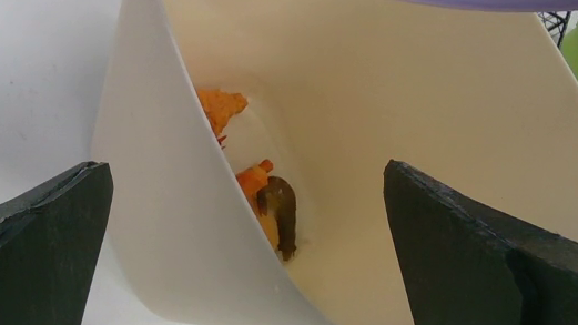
Should the jaws be shifted right to match up with the orange scraps located at (222,109)? no
Estimate how far from the lens the orange scraps located at (222,109) is. Measure in centimetres. roughly 45 cm
